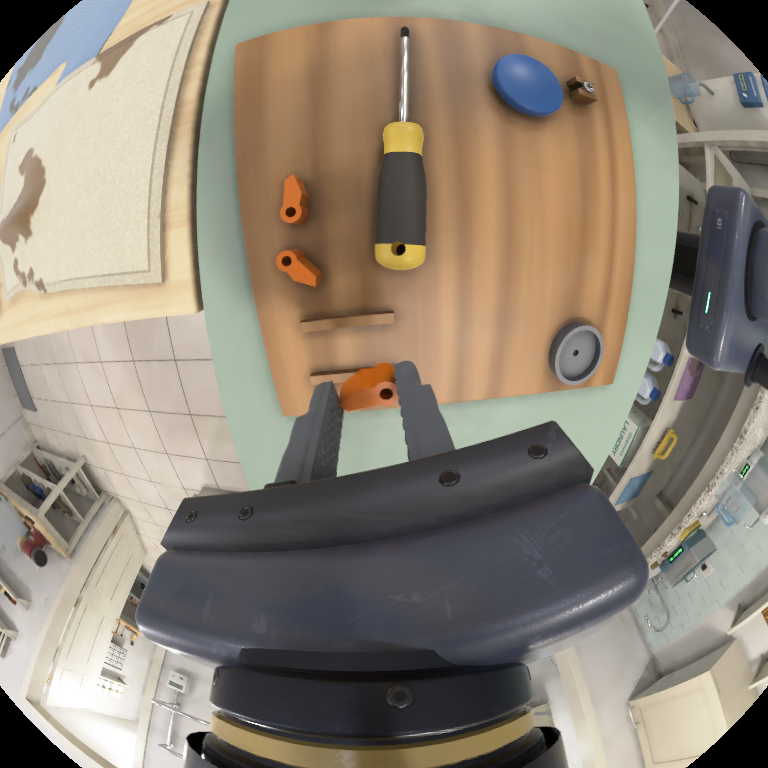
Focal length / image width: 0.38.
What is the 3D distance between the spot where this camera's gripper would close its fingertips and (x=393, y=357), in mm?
79

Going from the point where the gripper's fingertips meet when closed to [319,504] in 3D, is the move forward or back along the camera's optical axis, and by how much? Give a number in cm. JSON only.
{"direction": "back", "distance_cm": 9.4}

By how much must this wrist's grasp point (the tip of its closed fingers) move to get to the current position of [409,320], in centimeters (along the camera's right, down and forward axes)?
(2.8, -5.0, 6.0)

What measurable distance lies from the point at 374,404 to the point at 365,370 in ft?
0.076

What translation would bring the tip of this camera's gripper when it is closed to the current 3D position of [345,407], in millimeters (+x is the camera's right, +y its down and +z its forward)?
(-11, 10, -5)

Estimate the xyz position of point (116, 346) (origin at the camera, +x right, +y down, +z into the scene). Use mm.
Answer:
(-1403, -197, 1086)

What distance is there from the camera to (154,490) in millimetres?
1590

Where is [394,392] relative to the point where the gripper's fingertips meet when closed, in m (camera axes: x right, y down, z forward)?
(0.014, 0.002, -0.008)

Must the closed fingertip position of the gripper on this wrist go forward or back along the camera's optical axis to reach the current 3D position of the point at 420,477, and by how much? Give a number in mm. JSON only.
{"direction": "back", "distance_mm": 94}

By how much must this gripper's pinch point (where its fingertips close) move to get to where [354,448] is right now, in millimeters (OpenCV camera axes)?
(-20, 61, 127)

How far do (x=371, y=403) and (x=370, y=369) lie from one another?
0.076 ft

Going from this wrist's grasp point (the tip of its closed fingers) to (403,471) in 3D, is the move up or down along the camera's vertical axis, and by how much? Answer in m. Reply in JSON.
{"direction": "down", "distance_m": 0.018}

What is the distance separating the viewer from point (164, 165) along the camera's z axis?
0.472 ft

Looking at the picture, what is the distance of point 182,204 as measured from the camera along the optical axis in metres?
0.167

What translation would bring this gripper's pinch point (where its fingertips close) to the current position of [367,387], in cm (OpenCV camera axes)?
(0.0, 0.0, -0.9)

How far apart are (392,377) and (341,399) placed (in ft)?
0.095

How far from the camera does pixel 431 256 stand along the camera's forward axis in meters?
0.194

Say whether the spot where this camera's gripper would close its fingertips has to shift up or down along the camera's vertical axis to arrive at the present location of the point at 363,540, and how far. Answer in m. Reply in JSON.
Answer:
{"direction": "down", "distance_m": 0.029}

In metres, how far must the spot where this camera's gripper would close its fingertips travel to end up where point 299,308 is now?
0.095

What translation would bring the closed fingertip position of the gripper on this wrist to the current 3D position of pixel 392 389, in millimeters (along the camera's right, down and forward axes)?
(13, 1, -8)
